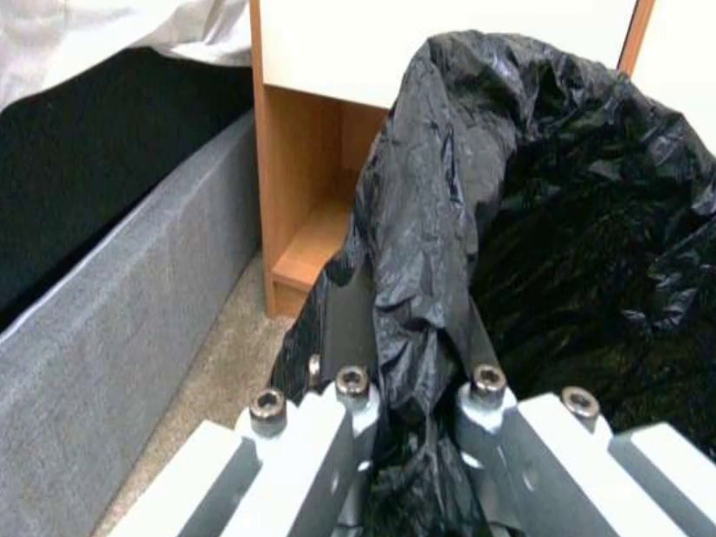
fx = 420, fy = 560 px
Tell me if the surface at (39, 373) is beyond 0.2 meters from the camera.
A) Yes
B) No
A
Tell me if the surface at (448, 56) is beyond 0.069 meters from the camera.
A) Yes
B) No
A
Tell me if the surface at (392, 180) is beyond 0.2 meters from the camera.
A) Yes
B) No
B
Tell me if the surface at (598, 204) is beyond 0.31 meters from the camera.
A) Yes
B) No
B
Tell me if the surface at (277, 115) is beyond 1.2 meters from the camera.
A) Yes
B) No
B
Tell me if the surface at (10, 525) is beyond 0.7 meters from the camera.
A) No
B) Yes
A
